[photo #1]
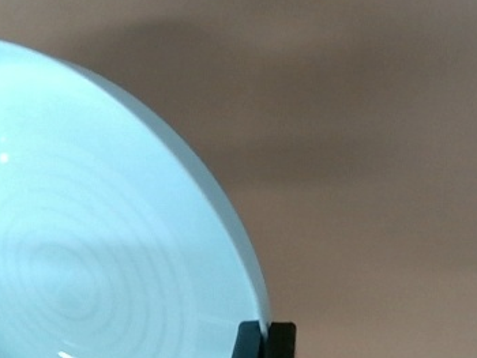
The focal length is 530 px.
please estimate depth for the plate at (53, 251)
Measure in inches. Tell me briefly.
Its depth is about 7.6 in.
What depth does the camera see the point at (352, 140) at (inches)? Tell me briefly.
The depth is 13.7 in.
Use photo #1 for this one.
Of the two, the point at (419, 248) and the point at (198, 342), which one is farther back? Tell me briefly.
The point at (419, 248) sits farther back.
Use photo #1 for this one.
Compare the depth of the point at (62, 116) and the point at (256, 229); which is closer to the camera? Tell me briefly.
That's the point at (62, 116).
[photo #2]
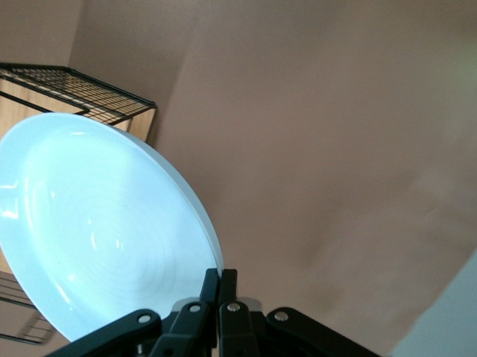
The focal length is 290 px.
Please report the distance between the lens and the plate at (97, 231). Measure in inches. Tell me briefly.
7.4 in.
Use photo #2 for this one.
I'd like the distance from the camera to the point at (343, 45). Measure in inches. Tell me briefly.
19.0 in or so.
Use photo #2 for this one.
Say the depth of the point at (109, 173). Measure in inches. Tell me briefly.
6.6 in or so.
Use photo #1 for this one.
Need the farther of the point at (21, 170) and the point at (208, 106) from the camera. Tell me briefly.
It would be the point at (208, 106).
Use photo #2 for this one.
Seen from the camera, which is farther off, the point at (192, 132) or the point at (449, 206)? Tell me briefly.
The point at (449, 206), it's more distant.
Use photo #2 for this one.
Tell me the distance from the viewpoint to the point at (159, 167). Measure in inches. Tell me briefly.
It's 6.0 in away.
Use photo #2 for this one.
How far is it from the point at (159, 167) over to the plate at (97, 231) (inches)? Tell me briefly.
Roughly 2.9 in in a straight line.
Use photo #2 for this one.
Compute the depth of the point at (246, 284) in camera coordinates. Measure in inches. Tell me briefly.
The point at (246, 284) sits about 25.8 in away.
